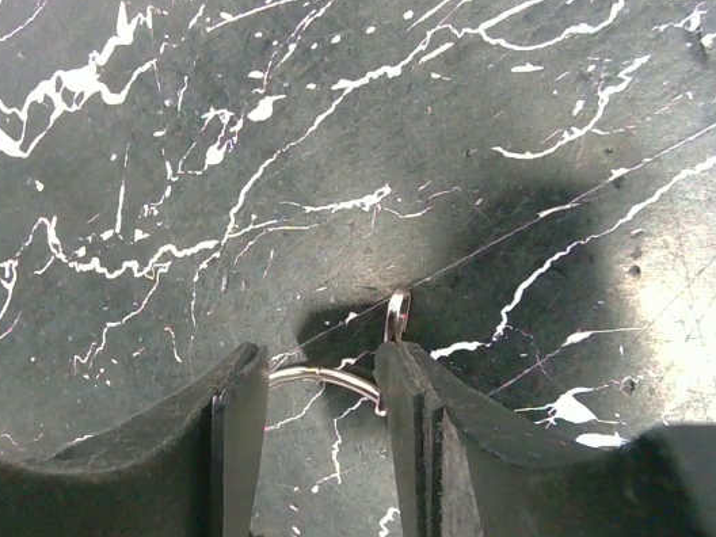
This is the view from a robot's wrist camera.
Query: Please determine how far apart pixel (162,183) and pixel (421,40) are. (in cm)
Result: 9.7 cm
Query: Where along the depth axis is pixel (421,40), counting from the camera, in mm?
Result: 147 mm
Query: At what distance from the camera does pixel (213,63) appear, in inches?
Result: 6.7 in
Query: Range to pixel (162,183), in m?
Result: 0.181 m
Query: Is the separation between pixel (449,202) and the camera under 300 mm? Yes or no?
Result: yes
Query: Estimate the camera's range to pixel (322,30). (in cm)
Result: 15.7 cm
